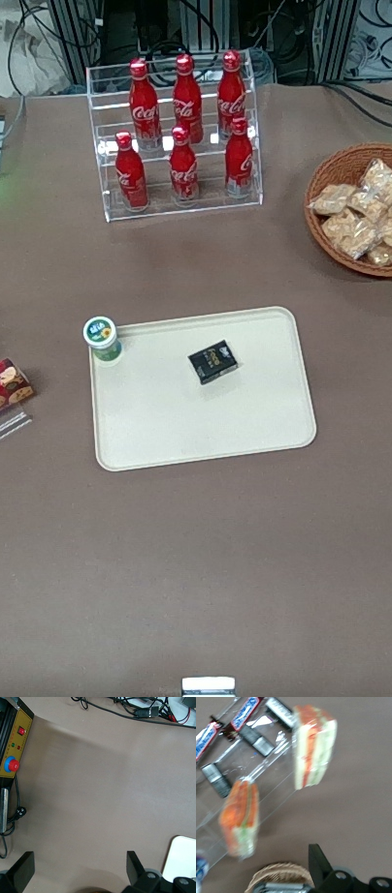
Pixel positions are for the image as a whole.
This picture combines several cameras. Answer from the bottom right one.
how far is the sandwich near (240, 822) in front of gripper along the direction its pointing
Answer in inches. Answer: 4.8 in
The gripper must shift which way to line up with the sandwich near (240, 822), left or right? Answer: left
